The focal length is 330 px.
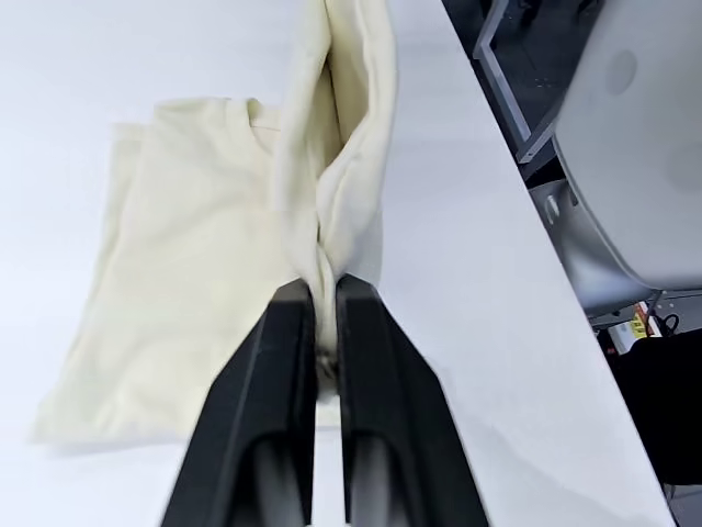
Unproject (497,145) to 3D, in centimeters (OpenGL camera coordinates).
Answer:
(12.8, 11.7, -28.9)

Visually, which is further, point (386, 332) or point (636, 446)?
point (636, 446)

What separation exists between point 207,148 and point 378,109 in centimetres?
22.5

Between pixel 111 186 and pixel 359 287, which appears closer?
pixel 359 287

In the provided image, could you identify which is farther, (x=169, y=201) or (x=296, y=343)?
(x=169, y=201)

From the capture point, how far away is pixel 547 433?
19.0 centimetres

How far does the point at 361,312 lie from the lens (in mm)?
70

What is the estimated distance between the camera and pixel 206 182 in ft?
0.81

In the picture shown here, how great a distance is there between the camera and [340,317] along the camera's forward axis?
2.75 inches

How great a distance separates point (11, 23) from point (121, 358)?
42.7cm

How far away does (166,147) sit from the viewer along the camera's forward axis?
264 millimetres

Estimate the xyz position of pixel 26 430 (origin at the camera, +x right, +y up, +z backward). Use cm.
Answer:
(-17.6, -8.2, -17.7)

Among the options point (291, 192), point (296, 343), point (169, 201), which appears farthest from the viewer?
point (169, 201)

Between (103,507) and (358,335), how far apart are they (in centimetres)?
19.2

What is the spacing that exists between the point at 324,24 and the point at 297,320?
0.285 feet

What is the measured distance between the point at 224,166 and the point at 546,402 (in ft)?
0.89

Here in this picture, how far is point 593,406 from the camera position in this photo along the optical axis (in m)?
0.20

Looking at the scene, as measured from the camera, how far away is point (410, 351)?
0.07 meters

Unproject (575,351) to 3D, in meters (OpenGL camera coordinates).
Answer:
(0.143, -0.046, -0.212)

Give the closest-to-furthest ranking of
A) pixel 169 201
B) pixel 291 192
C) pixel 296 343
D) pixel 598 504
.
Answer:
pixel 296 343, pixel 291 192, pixel 598 504, pixel 169 201

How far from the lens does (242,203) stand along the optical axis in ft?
0.79

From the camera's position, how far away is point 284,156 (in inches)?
3.65

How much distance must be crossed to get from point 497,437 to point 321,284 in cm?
16.6
